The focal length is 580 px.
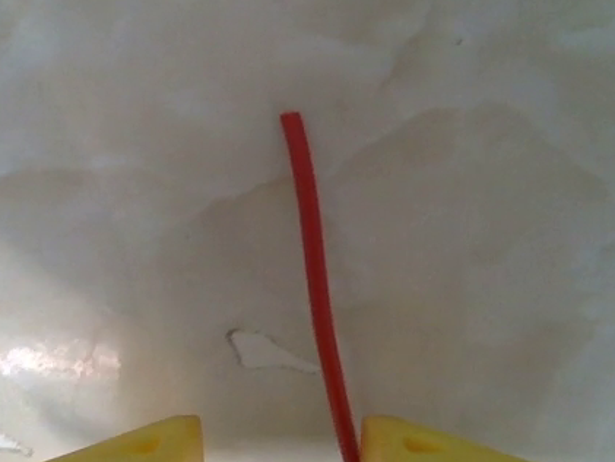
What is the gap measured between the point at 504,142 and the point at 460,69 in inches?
0.53

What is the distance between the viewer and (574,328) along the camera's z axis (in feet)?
0.329

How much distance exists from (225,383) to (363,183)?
4.2cm

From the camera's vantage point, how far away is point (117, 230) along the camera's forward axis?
92 mm

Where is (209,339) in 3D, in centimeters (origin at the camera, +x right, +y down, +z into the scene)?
(-1.7, 1.9, 9.8)

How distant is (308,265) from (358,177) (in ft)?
0.053

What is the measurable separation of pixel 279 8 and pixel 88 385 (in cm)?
7.1

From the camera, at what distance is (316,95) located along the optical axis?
89mm

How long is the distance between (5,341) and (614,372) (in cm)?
10.6

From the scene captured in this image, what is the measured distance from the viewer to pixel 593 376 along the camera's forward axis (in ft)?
0.337

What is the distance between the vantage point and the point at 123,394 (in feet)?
0.328

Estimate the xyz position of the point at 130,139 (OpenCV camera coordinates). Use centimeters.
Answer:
(-2.8, -1.4, 8.9)

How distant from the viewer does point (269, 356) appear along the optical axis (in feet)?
0.325

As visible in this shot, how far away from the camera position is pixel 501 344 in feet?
0.330

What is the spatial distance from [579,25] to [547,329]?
0.049 metres

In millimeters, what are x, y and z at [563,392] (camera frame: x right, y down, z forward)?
(45, 28, 103)

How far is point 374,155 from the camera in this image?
91mm

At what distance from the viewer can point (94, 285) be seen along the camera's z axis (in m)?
0.095
